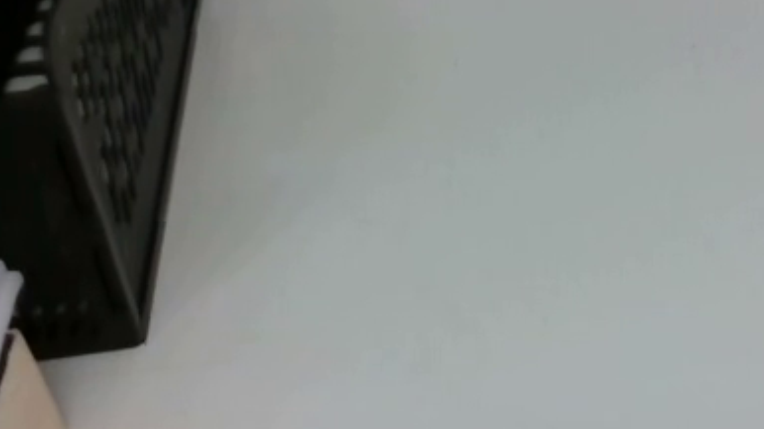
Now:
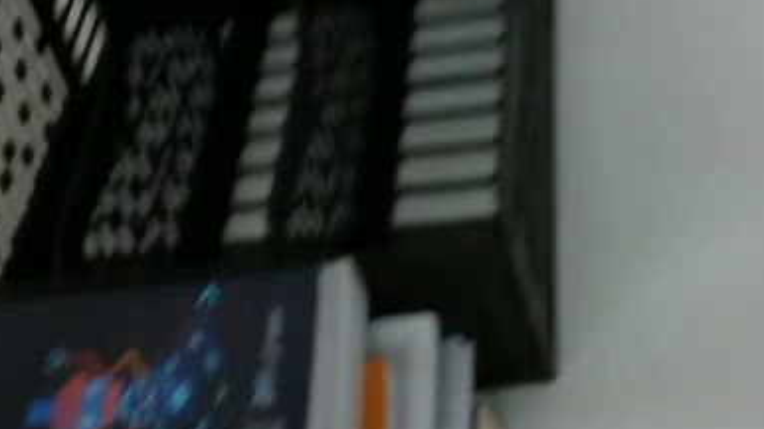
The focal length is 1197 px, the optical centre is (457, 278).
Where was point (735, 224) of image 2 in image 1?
[377, 195]
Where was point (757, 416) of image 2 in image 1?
[386, 374]
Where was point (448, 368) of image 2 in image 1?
out of view
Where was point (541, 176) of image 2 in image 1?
[146, 128]
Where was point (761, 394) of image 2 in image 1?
[392, 352]
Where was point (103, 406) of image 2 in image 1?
out of view
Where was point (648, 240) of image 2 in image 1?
[276, 211]
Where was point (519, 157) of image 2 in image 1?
[101, 61]
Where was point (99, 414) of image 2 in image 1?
out of view
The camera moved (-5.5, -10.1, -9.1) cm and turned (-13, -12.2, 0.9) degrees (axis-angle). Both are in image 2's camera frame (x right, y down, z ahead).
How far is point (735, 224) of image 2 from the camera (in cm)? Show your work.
Match in image 1: (377, 195)
Lens distortion: small
With the camera's turn undone = (377, 195) rotated by (13, 12.2, -0.9) degrees = (633, -91)
Parallax in y = -91 − 224 = -315 px
Pixels from centre = -91 − 278 = -369 px
Depth = (focal length × move down − pixels from centre × move ahead) / parallax = (1197 × (-10.1) − (-369) × (-9.1)) / (-315) = (-12089.7 − 3357.9) / (-315) = -15447.6 / (-315) = 49.0 cm
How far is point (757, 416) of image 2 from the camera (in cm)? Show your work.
Match in image 1: (386, 374)
Lens distortion: small
With the camera's turn undone = (386, 374) rotated by (13, 12.2, -0.9) degrees = (643, 99)
Parallax in y = 99 − 416 = -317 px
Pixels from centre = 99 − 278 = -179 px
Depth = (focal length × move down − pixels from centre × move ahead) / parallax = (1197 × (-10.1) − (-179) × (-9.1)) / (-317) = (-12089.7 − 1628.9) / (-317) = -13718.6 / (-317) = 43.3 cm
